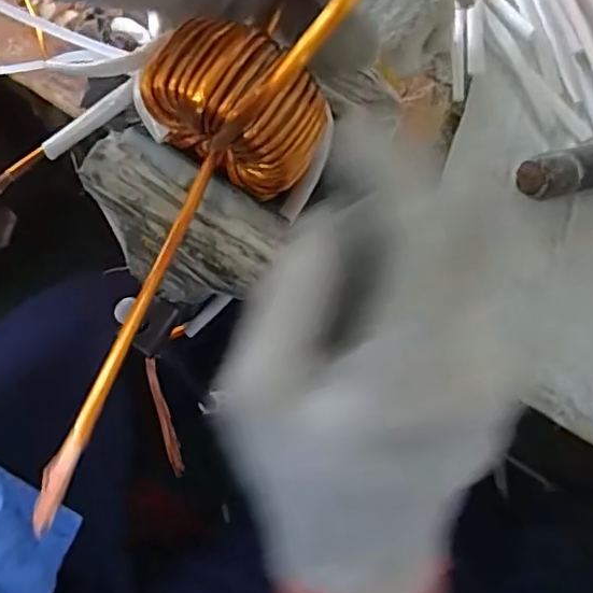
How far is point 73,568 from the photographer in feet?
1.602

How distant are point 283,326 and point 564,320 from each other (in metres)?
0.248

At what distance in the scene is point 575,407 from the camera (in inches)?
15.34

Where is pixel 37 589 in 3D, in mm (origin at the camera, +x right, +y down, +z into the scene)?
(-172, 189, 415)

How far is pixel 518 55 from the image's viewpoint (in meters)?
0.440

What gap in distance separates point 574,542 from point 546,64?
73.7 cm

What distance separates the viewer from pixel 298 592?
0.227 metres

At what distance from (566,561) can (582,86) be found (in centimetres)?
72.9

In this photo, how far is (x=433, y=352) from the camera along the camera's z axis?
0.182m

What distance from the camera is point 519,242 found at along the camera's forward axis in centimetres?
41.7

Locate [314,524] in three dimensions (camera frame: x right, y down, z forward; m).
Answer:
(0.004, 0.073, 0.218)

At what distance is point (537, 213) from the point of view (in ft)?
1.392

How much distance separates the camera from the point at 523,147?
43.4 centimetres

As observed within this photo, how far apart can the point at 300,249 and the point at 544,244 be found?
0.251m

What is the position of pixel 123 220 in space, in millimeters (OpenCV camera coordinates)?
(-78, -34, 271)

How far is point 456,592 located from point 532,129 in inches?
31.45

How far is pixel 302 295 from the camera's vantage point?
215 millimetres
